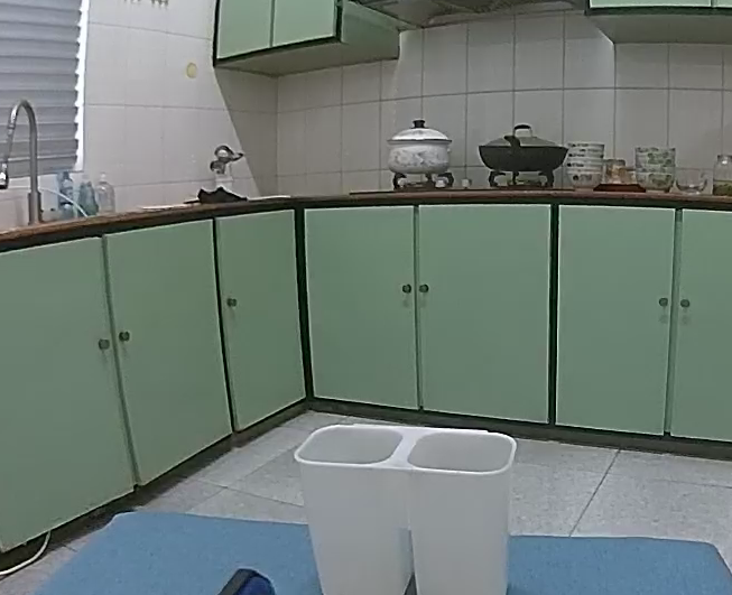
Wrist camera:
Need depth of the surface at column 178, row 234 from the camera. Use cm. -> 200.2 cm
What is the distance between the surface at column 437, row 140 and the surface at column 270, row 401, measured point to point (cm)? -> 109.6 cm
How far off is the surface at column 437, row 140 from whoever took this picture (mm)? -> 2449 mm
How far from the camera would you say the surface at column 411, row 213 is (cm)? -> 226.4 cm
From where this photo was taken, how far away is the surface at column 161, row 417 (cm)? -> 193.9 cm
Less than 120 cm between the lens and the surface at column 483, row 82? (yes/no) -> No
